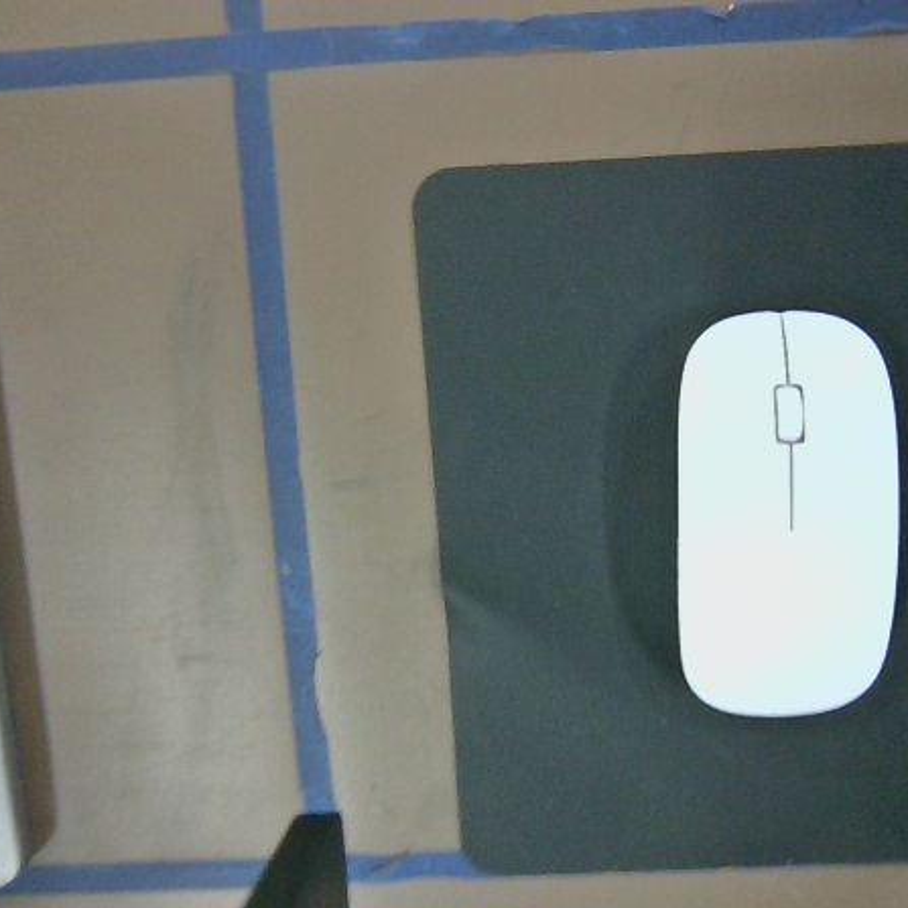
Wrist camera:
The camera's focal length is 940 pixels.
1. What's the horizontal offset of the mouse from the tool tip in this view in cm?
4.8 cm to the right.
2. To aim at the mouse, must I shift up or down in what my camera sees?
Up.
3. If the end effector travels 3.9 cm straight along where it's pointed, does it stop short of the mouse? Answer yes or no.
Yes.
